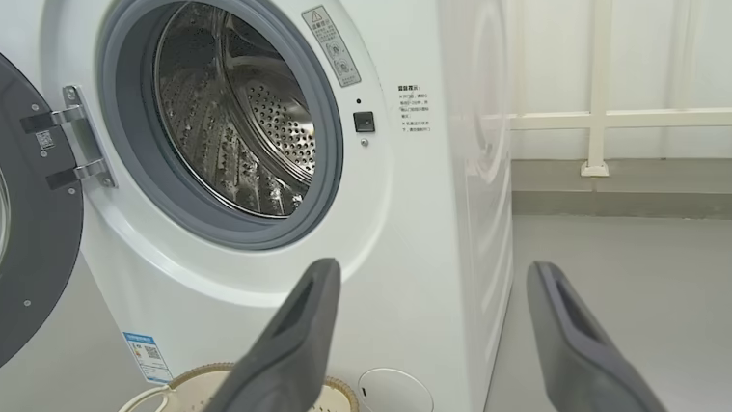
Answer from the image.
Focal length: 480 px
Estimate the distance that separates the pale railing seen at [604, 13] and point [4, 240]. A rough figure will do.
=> Around 47 inches.
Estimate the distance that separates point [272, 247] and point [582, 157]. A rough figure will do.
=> Around 39 inches.
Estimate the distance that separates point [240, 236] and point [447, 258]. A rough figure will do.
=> Around 11 inches.
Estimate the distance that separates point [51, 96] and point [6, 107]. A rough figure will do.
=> Around 3 inches.
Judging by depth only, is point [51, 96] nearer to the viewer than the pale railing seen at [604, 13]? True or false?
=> True
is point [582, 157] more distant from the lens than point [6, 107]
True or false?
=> True
